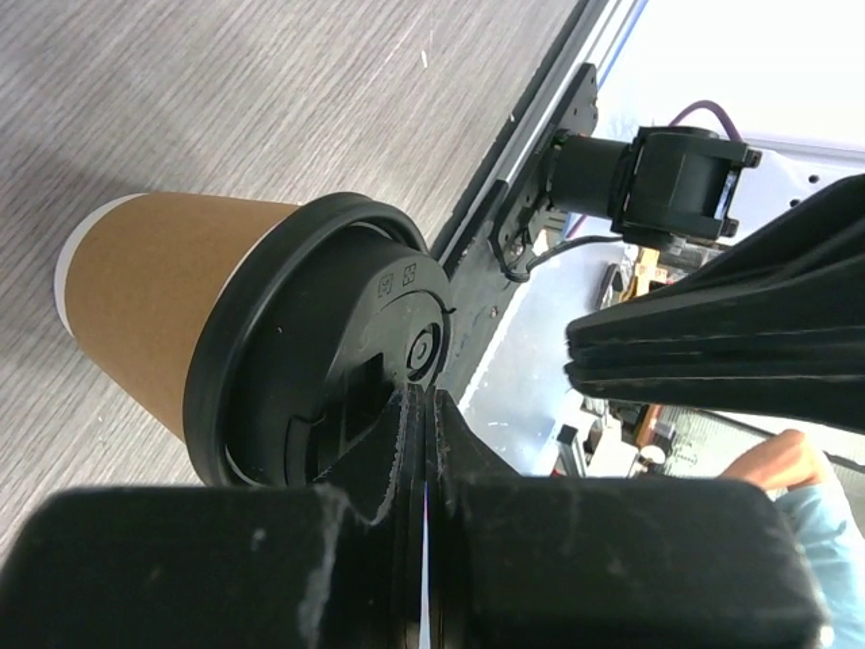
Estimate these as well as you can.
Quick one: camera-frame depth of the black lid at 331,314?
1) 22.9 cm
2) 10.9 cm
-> 2) 10.9 cm
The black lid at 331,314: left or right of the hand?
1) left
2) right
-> 1) left
